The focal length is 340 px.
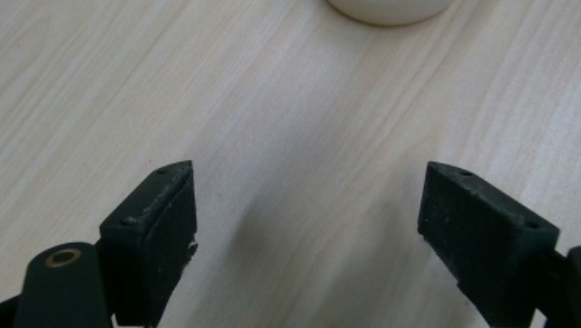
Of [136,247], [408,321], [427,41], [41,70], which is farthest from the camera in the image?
[41,70]

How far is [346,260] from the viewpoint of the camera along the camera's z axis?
0.384ft

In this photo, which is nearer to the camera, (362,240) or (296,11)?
(362,240)

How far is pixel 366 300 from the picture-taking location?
0.371 ft

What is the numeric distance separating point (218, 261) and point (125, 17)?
124 millimetres

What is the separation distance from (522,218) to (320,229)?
0.07 m

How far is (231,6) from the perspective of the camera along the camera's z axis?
0.15m

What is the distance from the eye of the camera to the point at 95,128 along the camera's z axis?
0.473 ft

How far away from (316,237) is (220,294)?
40 mm

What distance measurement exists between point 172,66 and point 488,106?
128mm

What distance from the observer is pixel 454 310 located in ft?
0.36

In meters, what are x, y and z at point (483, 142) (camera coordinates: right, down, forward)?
(0.068, -0.008, 0.121)

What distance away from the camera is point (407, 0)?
0.12 meters

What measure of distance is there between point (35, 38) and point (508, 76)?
21.3 centimetres

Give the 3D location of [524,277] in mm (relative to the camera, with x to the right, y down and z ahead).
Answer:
(45, 22, 67)

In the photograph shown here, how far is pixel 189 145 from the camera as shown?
136 mm

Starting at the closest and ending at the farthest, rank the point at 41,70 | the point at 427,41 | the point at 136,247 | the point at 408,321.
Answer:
the point at 136,247
the point at 408,321
the point at 427,41
the point at 41,70

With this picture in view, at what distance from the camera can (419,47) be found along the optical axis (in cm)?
13.4

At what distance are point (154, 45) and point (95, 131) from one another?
0.153 feet

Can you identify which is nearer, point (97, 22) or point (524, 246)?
point (524, 246)

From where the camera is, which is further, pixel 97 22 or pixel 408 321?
pixel 97 22

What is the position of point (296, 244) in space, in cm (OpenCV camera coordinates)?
(0.2, 2.9, 12.0)

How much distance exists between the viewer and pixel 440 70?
0.427 feet
